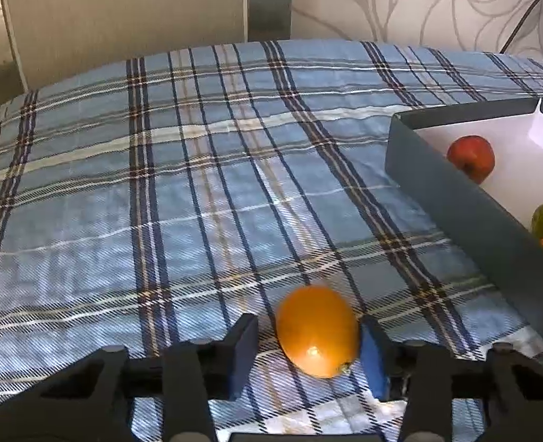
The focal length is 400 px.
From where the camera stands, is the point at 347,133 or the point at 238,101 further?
the point at 238,101

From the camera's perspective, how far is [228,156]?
0.265 metres

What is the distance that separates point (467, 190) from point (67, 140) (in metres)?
0.282

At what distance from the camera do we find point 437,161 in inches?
7.90

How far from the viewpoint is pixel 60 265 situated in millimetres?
196

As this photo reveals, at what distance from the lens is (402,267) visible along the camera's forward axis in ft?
0.635

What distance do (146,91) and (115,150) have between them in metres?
0.076

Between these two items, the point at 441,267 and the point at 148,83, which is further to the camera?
the point at 148,83

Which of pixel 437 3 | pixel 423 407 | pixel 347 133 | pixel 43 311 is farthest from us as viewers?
pixel 437 3

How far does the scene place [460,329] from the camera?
6.55 inches

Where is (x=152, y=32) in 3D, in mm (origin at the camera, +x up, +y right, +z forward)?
(219, -143, 414)

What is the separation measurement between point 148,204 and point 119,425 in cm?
17.9

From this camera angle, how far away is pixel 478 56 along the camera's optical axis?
0.418 meters

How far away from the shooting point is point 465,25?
53.9cm

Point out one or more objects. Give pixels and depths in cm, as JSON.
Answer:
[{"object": "orange", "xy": [317, 330], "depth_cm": 14.3}]

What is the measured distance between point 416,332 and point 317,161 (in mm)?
134

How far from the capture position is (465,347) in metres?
0.160

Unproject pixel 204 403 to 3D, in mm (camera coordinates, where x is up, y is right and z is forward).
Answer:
(-37, -14, 75)
